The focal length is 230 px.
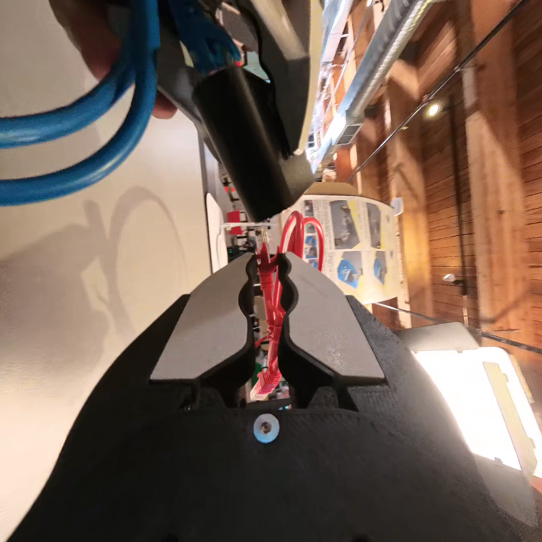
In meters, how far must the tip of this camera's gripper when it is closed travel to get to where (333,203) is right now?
0.486

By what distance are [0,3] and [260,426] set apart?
181 millimetres

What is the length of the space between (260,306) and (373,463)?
1.861 metres

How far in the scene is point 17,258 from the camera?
0.288 ft

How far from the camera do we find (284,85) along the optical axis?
9.2cm

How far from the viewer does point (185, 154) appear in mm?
322

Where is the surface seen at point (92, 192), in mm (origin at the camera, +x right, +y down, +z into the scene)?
(-103, -46, 131)

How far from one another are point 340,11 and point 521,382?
6502mm

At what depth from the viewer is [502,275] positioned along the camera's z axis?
213.6 cm

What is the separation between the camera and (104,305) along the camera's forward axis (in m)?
0.132

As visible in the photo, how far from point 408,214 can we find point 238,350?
397.3cm

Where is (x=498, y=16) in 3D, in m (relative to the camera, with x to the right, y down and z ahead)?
(2.078, -2.328, 2.081)

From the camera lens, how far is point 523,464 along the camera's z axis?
351 mm

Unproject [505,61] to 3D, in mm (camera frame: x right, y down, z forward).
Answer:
(2173, -1943, 2105)

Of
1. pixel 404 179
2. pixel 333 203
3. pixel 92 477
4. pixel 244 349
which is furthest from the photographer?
pixel 404 179

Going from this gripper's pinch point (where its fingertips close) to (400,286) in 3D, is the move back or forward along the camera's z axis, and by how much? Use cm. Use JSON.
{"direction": "forward", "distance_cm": 56.3}

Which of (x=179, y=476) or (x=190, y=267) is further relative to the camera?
(x=190, y=267)

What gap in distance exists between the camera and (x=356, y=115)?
380.1 centimetres

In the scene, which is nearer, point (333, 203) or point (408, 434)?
point (408, 434)

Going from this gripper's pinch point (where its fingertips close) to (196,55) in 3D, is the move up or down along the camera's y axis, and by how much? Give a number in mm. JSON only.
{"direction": "up", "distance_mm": 65}

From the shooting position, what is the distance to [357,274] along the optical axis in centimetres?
58.1

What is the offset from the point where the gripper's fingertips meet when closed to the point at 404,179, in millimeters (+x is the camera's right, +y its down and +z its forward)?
(1968, -1337, 3216)

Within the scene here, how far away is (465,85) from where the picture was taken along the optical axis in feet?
7.226

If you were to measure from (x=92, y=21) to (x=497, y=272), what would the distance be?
3.006 meters

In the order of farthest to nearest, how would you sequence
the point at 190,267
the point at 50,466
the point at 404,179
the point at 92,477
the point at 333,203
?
the point at 404,179 > the point at 333,203 > the point at 190,267 > the point at 50,466 > the point at 92,477

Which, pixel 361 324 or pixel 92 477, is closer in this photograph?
pixel 92 477

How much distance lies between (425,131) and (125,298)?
4.374 metres
